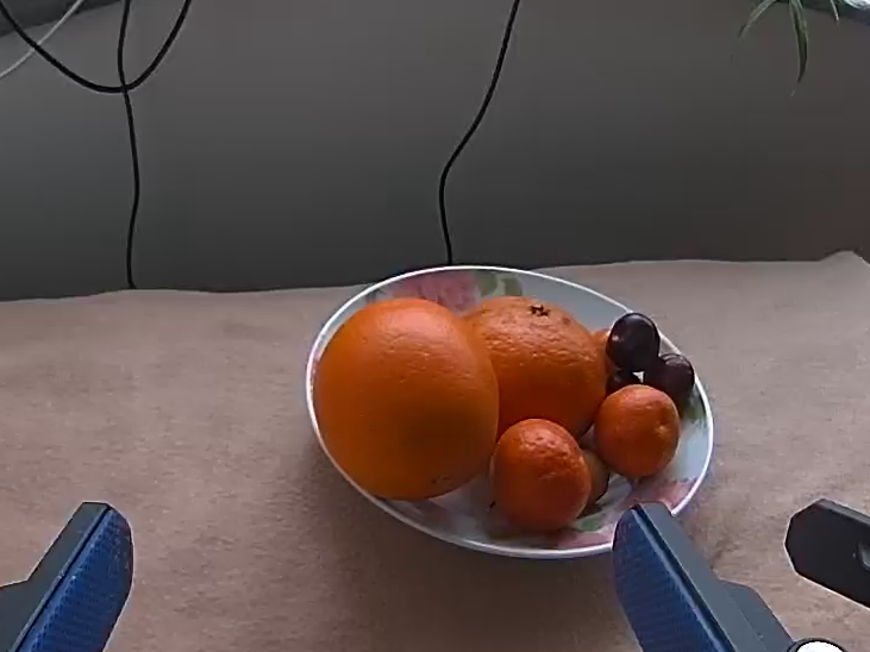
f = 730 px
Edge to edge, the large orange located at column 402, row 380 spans 6.2 cm.
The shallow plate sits 26.5 cm from the camera.
